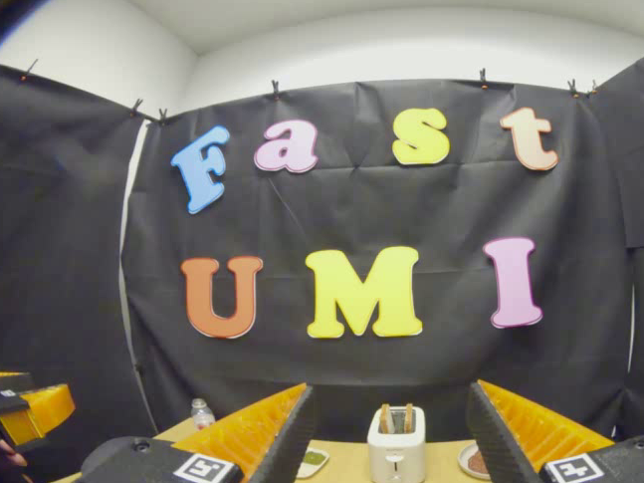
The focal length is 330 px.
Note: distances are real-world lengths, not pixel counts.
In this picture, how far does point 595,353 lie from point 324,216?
1046 millimetres

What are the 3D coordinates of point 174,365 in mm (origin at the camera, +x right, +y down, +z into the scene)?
(-551, 476, 977)

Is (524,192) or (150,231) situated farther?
(150,231)

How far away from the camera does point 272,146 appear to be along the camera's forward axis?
1124mm

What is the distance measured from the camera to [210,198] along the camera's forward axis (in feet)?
3.616

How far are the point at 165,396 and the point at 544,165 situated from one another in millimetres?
1705

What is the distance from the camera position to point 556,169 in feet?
2.914

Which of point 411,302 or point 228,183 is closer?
point 411,302

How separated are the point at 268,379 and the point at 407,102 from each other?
1.223 meters

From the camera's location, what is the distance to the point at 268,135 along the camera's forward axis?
1.139 metres

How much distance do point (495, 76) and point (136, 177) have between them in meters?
1.586

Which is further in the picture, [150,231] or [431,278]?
[150,231]

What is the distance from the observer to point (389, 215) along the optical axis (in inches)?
39.50

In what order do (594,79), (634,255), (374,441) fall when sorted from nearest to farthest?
(374,441), (634,255), (594,79)

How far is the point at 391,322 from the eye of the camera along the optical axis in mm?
916

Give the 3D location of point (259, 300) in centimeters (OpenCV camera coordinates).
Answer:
(-20.9, 21.1, 101.4)

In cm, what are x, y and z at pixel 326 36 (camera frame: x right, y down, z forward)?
(-5.4, -136.6, 152.0)

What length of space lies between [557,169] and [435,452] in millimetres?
1122

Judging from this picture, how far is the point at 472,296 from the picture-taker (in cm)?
86.8

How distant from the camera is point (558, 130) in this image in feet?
3.036

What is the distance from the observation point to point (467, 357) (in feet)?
2.683

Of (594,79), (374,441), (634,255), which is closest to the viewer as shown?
(374,441)

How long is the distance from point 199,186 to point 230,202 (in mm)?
150
